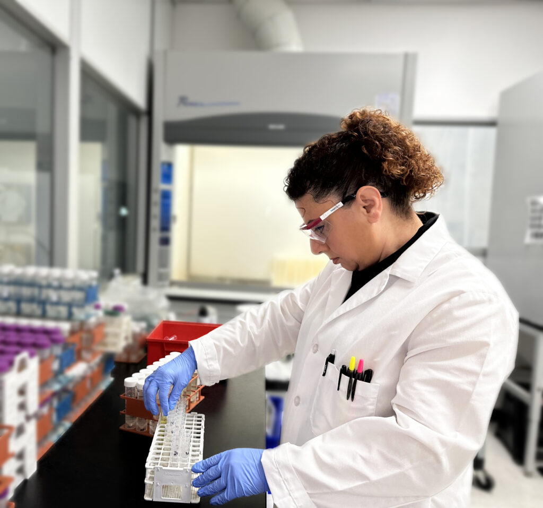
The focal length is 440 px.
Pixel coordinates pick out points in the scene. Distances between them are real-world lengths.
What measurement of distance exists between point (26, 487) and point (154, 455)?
21 centimetres

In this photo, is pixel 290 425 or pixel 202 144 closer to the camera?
pixel 290 425

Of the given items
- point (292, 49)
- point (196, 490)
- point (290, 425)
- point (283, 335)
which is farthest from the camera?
point (292, 49)

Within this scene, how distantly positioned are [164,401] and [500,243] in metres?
2.68

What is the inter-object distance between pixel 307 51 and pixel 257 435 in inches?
110

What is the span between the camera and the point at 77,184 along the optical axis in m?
1.96

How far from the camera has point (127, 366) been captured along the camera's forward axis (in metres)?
1.22

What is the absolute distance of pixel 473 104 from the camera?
124 inches

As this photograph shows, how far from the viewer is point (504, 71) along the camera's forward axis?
10.2ft

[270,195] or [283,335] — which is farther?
[270,195]

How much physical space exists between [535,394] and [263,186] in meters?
2.02

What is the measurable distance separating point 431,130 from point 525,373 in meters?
1.80

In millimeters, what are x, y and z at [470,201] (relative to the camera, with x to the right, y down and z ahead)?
(1489, -389, 3295)

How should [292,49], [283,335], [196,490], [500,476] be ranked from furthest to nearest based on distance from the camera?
[292,49] → [500,476] → [283,335] → [196,490]

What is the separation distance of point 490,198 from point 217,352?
2.90m

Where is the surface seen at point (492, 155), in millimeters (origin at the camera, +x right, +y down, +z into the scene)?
(1624, -723, 3232)

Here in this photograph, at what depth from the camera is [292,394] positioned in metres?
0.97

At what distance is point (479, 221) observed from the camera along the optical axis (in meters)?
3.30

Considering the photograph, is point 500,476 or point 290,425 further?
point 500,476

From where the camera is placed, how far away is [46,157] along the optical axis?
182 cm

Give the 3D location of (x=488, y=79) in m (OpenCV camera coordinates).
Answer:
(1.53, -1.23, 3.12)

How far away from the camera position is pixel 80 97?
2049mm

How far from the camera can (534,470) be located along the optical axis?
2426mm
